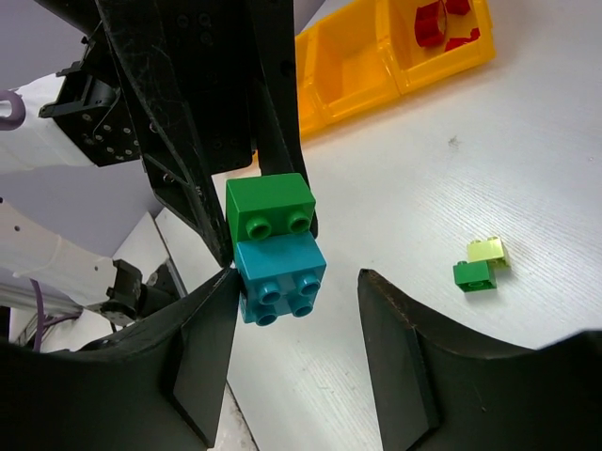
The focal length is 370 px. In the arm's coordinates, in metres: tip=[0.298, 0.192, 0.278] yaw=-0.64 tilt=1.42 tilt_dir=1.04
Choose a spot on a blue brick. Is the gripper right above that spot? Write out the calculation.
Blue brick: at (280, 268)
Spot straight below the gripper: (297, 275)
Error right in the picture ≈ 0.002 m
Error up in the picture ≈ -0.002 m
Picture right, in the arm's axes = (cos(yaw), sin(yaw)) = (cos(-0.64), sin(-0.64)) = (0.802, -0.597)
Picture up, in the arm's axes = (-sin(yaw), cos(yaw)) = (0.597, 0.802)
Move = error right × picture right + error up × picture up = 0.002 × (0.802, -0.597) + (-0.002) × (0.597, 0.802) = (0.000, -0.003) m
Target = tip + move = (0.298, 0.192) + (0.000, -0.003) = (0.298, 0.189) m
Distance to move = √(0.000² + (-0.003)²) = 0.003 m
Lined up (within 0.02 m)? 0.003 < 0.02, so yes
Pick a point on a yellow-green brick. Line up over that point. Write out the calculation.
Yellow-green brick: at (490, 251)
Spot straight below the gripper: (297, 275)
Error right in the picture ≈ 0.046 m
Error up in the picture ≈ 0.097 m
Picture right, in the arm's axes = (cos(yaw), sin(yaw)) = (cos(-0.64), sin(-0.64)) = (0.802, -0.597)
Picture up, in the arm's axes = (-sin(yaw), cos(yaw)) = (0.597, 0.802)
Move = error right × picture right + error up × picture up = 0.046 × (0.802, -0.597) + 0.097 × (0.597, 0.802) = (0.095, 0.050) m
Target = tip + move = (0.298, 0.192) + (0.095, 0.050) = (0.393, 0.242) m
Distance to move = √(0.095² + 0.050²) = 0.107 m
Lined up already (within 0.02 m)? 0.107 ≥ 0.02, so no
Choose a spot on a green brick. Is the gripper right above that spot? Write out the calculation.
Green brick: at (270, 206)
Spot straight below the gripper: (297, 275)
Error right in the picture ≈ 0.004 m
Error up in the picture ≈ 0.018 m
Picture right, in the arm's axes = (cos(yaw), sin(yaw)) = (cos(-0.64), sin(-0.64)) = (0.802, -0.597)
Picture up, in the arm's axes = (-sin(yaw), cos(yaw)) = (0.597, 0.802)
Move = error right × picture right + error up × picture up = 0.004 × (0.802, -0.597) + 0.018 × (0.597, 0.802) = (0.014, 0.012) m
Target = tip + move = (0.298, 0.192) + (0.014, 0.012) = (0.312, 0.204) m
Distance to move = √(0.014² + 0.012²) = 0.018 m
Lined up (within 0.02 m)? 0.018 < 0.02, so yes
